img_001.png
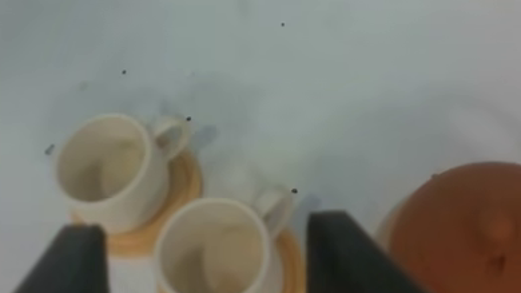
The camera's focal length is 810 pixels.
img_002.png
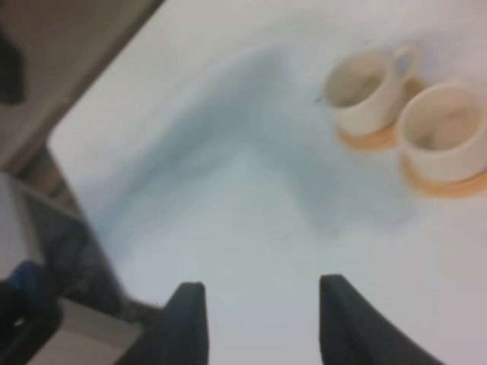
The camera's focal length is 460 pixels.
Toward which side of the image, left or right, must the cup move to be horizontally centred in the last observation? left
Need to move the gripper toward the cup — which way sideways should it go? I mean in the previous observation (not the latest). left
